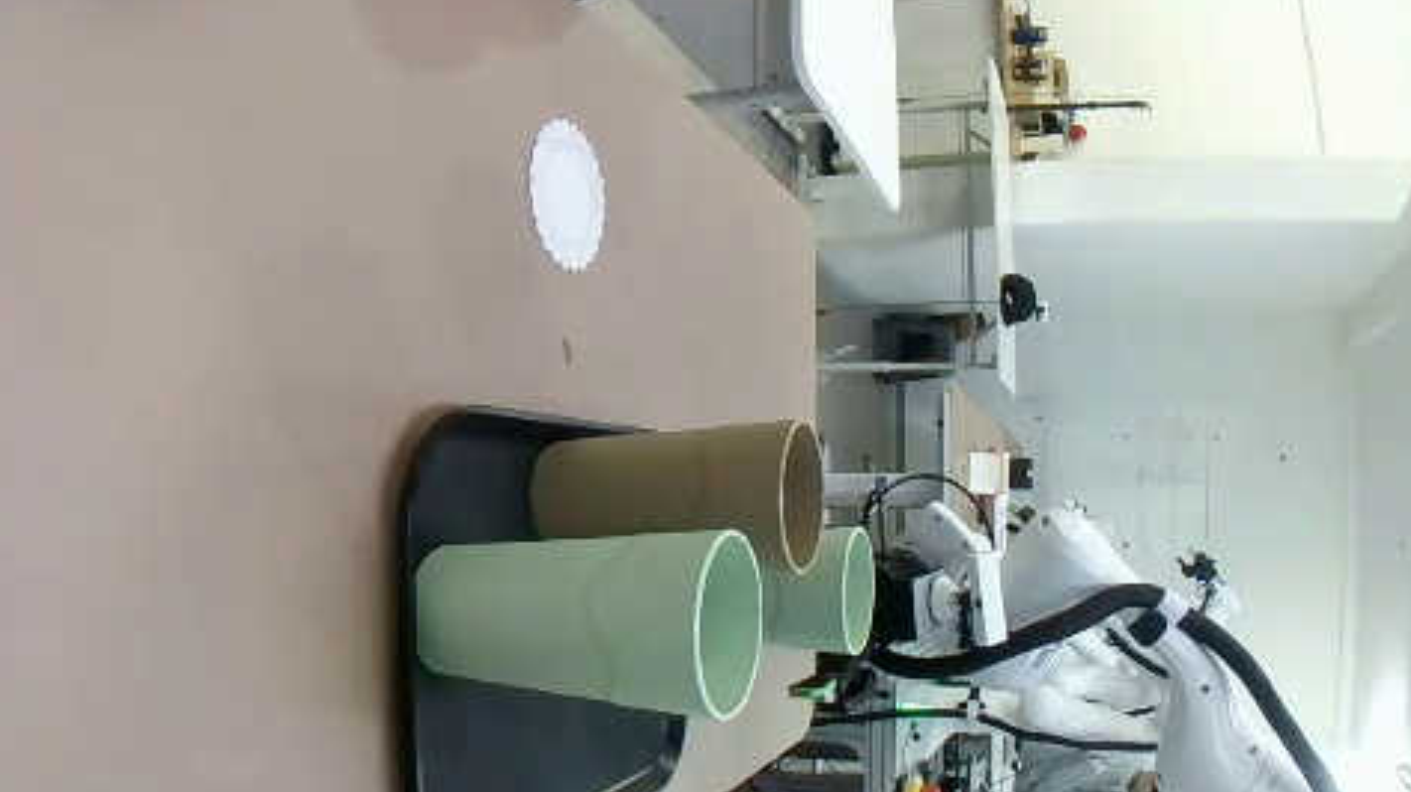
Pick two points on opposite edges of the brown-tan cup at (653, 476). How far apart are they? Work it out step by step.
Real span ≈ 16.2 cm
Opposite edges: (541, 460), (823, 501)
Apparent span = √((823 - 541)² + (501 - 460)²) = 285 px
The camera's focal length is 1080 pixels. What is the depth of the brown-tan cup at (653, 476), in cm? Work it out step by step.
Depth = focal length · real span / apparent span = 1080 · 16.2 / 285 = 61.4 cm
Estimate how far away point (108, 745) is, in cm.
33.2
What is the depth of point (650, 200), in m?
0.713
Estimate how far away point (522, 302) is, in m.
0.579
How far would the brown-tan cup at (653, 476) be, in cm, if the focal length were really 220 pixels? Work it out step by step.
Depth = focal length · real span / apparent span = 220 · 16.2 / 285 = 12.5 cm
